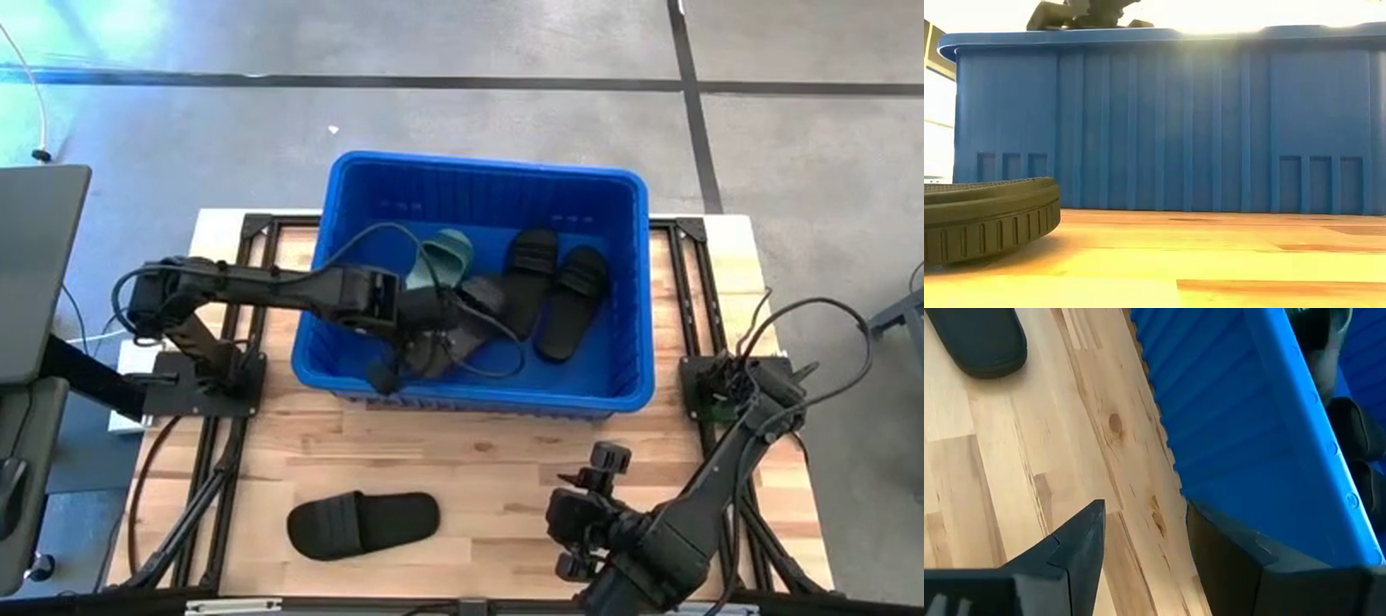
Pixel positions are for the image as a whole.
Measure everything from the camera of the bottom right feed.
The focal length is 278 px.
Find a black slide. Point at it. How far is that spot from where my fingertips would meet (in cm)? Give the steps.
Where the fingertips would meet: at (1146, 510), depth ≈ 10.9 cm
Black slide: at (981, 338), depth ≈ 29.0 cm
Forward = object depth - fingertip depth = 29.0 - 10.9 = 18.1 cm
Right of the fingertips ≈ -15.6 cm
Down from the fingertips ≈ -14.9 cm
Total distance = sqrt(forward^2 + right^2 + down^2) = sqrt(18.1^2 + (-15.6)^2 + (-14.9)^2) = 28.2 cm
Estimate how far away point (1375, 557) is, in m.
0.154
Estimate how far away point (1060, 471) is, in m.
0.308
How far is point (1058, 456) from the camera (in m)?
0.311
